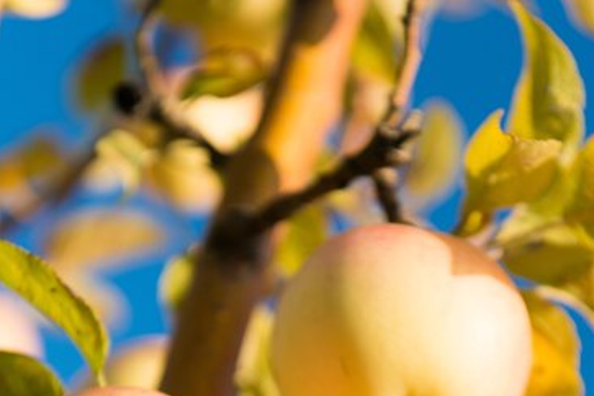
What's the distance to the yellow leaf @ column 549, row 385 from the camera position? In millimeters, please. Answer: 655 millimeters.
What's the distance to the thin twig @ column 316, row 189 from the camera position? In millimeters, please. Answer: 626 millimeters.
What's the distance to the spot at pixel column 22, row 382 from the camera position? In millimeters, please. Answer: 575 millimeters.
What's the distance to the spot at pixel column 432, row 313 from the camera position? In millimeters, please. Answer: 576 millimeters.
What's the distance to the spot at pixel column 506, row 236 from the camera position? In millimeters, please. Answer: 627 millimeters.
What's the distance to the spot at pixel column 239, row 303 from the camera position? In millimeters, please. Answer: 645 millimeters.
